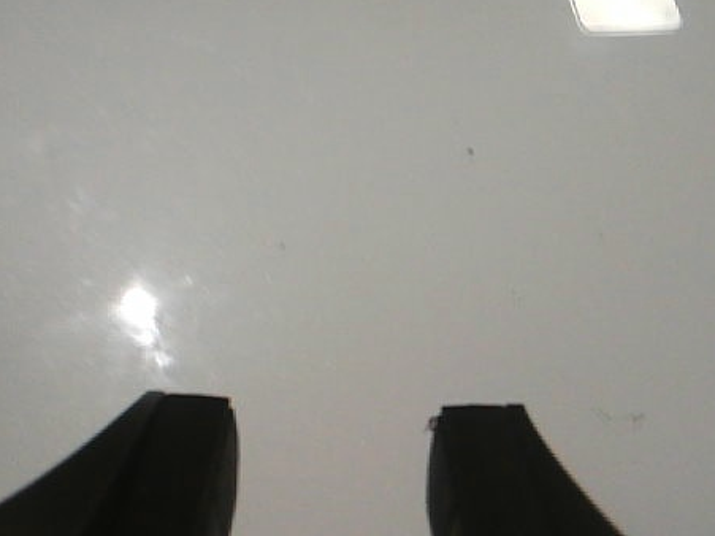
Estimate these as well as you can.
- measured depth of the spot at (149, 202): 52.4 cm
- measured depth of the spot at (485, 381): 50.4 cm
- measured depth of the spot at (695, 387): 52.4 cm
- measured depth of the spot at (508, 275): 54.0 cm
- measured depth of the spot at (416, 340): 50.9 cm
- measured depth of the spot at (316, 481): 45.9 cm
